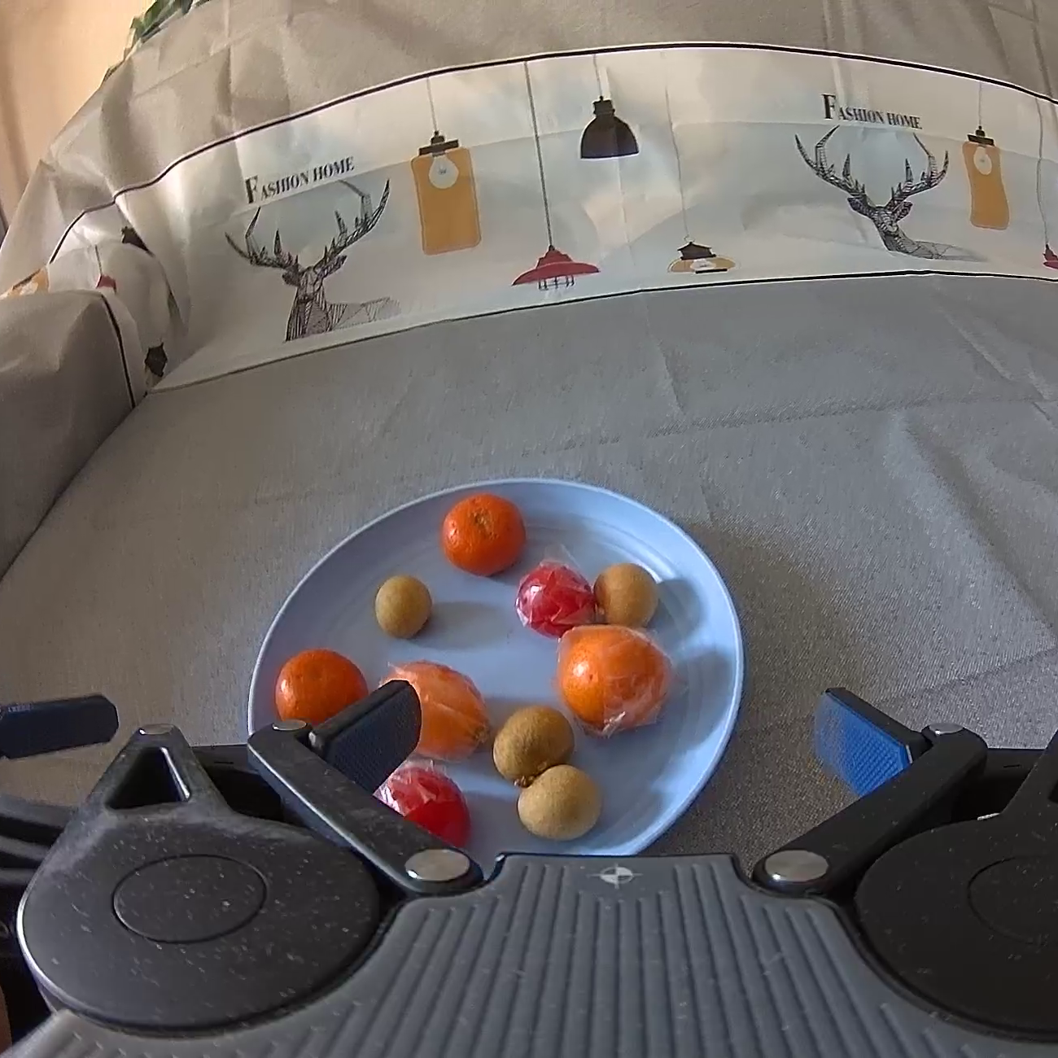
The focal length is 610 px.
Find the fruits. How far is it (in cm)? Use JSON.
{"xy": [613, 676], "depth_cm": 20.4}
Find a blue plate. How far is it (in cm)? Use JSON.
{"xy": [706, 603], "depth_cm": 24.0}
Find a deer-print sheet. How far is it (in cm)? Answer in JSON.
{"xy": [706, 188], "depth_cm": 54.1}
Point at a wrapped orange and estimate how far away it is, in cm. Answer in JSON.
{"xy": [450, 709], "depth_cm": 20.5}
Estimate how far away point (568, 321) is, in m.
0.470
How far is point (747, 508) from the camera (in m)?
0.307
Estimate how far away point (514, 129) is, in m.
0.497
